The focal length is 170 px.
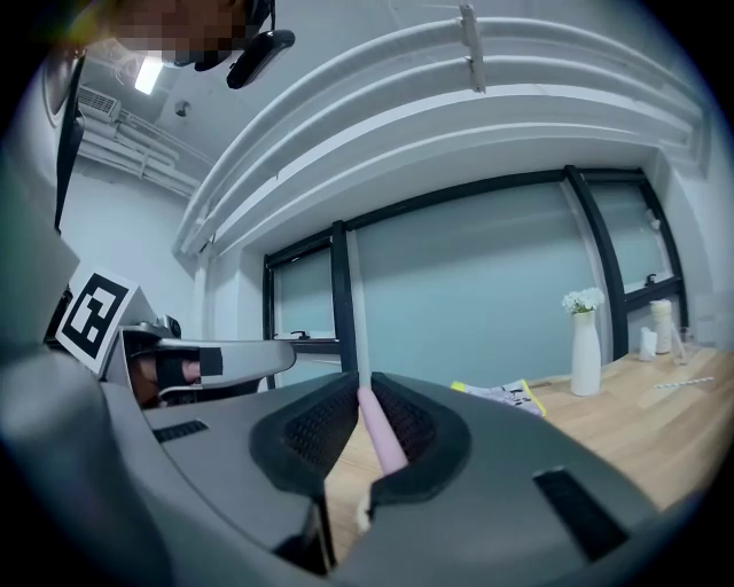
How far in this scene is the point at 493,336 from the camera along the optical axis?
2.469 ft

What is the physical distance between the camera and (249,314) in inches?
50.86

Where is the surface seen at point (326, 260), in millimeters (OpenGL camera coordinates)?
(-322, 209, -1241)

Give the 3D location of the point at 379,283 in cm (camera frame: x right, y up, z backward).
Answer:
(5.6, 3.4, -106.7)

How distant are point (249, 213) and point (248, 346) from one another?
5.051 ft

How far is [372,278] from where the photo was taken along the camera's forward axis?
43.07 inches

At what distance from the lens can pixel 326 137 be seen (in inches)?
27.01

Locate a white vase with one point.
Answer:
(585,345)

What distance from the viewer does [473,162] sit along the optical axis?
685mm

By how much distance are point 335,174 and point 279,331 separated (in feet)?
4.33

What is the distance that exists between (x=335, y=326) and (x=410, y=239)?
71.3 centimetres

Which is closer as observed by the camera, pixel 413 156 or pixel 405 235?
pixel 413 156

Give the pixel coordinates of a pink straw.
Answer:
[379,432]

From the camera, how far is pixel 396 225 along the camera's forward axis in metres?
1.07

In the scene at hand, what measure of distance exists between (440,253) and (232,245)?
6.115ft

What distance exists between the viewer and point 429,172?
773 mm

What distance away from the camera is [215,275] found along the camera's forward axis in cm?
154.1

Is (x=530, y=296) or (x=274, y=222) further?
(x=274, y=222)

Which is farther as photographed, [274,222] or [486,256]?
[274,222]
